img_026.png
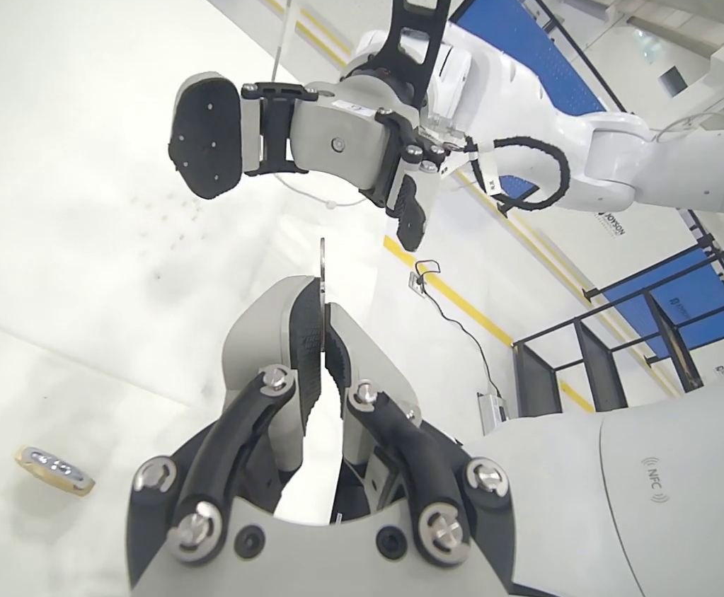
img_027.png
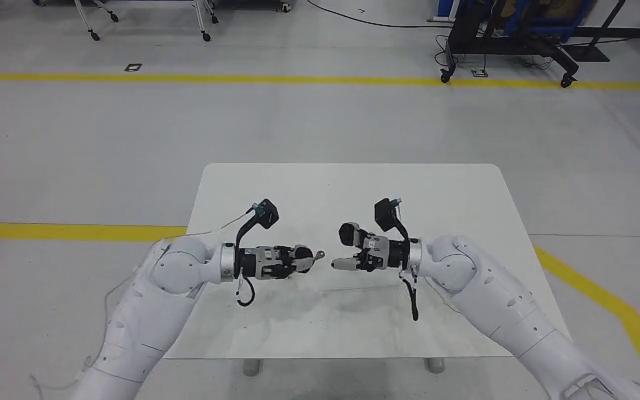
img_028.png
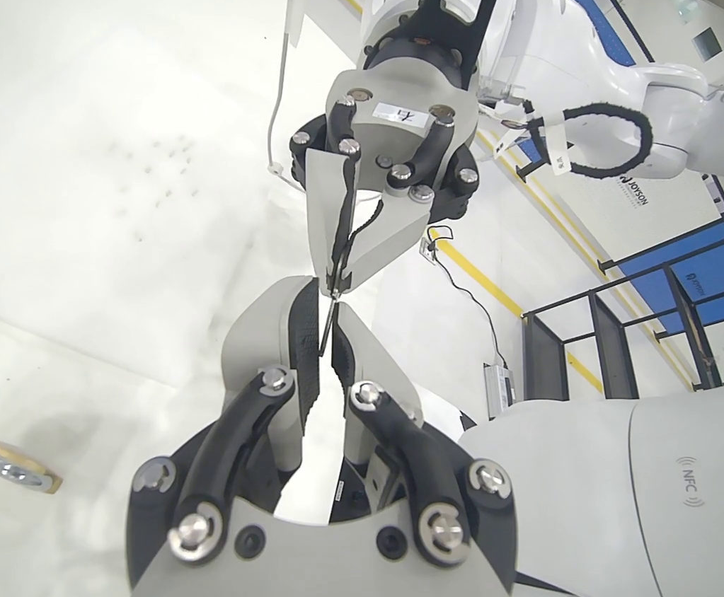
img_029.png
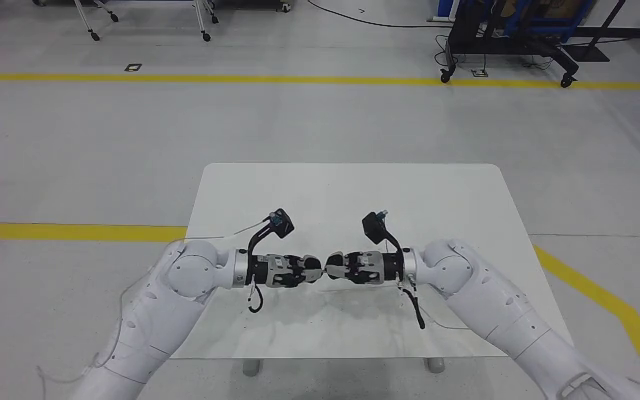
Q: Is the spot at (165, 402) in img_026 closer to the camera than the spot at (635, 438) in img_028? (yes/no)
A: Yes
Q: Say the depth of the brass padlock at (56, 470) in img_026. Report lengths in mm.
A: 143 mm
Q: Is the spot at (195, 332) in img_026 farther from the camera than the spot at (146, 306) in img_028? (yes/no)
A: Yes
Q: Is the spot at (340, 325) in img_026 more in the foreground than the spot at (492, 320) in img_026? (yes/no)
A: Yes
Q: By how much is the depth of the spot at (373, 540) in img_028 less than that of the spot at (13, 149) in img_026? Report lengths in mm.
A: 181 mm
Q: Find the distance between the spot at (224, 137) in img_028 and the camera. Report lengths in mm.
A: 332 mm
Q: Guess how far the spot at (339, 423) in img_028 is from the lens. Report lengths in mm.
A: 310 mm
